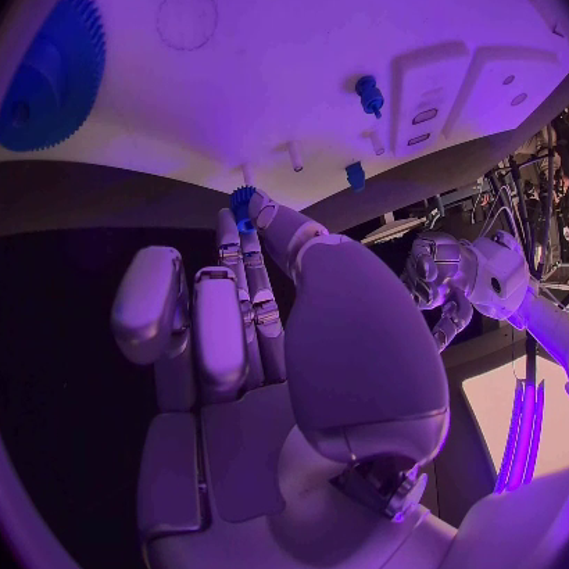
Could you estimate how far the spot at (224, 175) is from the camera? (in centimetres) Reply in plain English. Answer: In camera coordinates, the spot at (224, 175) has a depth of 14.1 centimetres.
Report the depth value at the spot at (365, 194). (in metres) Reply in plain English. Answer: In camera coordinates, the spot at (365, 194) has a depth of 0.305 metres.
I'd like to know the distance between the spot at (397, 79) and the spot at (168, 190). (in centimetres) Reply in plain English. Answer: Taking depth into account, the spot at (397, 79) and the spot at (168, 190) are 18.7 centimetres apart.
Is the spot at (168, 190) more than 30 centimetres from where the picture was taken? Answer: no
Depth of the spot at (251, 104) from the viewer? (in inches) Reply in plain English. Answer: The depth of the spot at (251, 104) is 3.4 inches.
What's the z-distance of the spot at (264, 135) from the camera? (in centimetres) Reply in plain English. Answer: In camera coordinates, the spot at (264, 135) has a depth of 11.3 centimetres.
